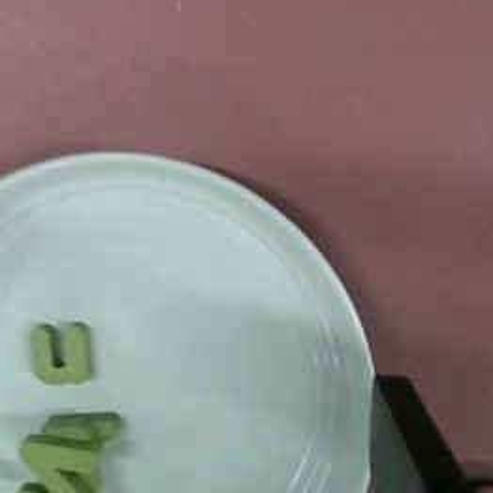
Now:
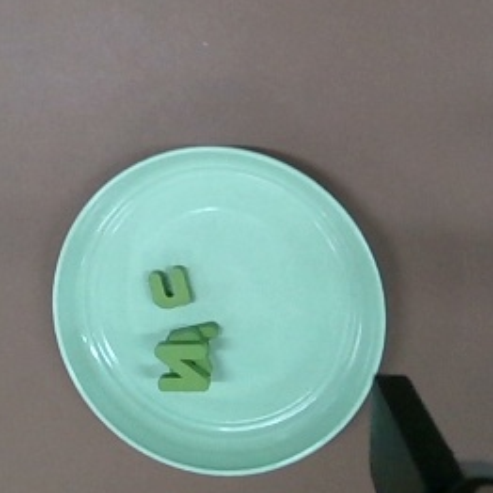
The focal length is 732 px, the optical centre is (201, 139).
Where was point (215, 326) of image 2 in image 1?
[117, 421]
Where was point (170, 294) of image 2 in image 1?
[59, 363]
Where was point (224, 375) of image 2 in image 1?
out of view
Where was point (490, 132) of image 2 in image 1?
out of view
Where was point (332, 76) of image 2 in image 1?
[352, 87]
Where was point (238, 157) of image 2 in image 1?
[198, 179]
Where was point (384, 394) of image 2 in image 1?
on the gripper
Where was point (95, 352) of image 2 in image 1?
out of view
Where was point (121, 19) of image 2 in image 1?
out of view
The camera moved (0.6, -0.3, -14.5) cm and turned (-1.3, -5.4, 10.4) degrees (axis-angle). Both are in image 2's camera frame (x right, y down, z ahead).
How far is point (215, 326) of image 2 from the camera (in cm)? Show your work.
Match in image 1: (117, 421)
Lens distortion: small
With the camera's turn undone = (117, 421) rotated by (1.3, 5.4, -10.4) degrees = (236, 406)
Parallax in y = 406 - 326 = 80 px
Pixels from centre = 406 - 139 = 267 px
Depth = (focal length * move down - pixels from centre * move ahead) / parallax = (732 * (-0.3) - 267 * (-14.5)) / 80 = (-219.6 - (-3871.5)) / 80 = 3651.9 / 80 = 45.6 cm
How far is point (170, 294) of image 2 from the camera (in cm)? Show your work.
Match in image 1: (59, 363)
Lens distortion: small
With the camera's turn undone = (59, 363) rotated by (1.3, 5.4, -10.4) degrees = (170, 358)
Parallax in y = 358 - 294 = 64 px
Pixels from centre = 358 - 139 = 219 px
Depth = (focal length * move down - pixels from centre * move ahead) / parallax = (732 * (-0.3) - 219 * (-14.5)) / 64 = (-219.6 - (-3175.5)) / 64 = 2955.9 / 64 = 46.2 cm
